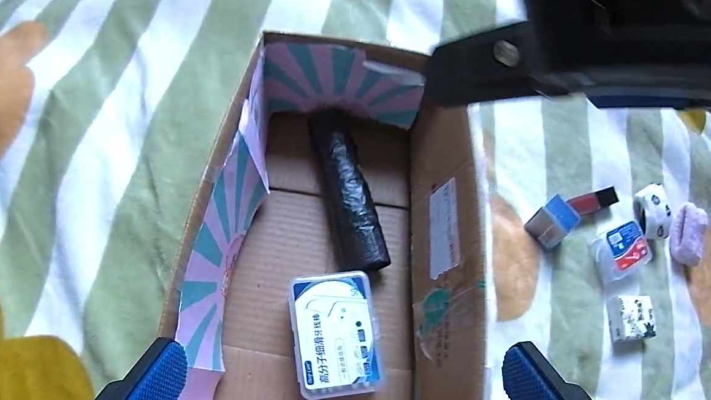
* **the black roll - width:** 3.5cm
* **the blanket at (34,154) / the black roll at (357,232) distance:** 33.4cm
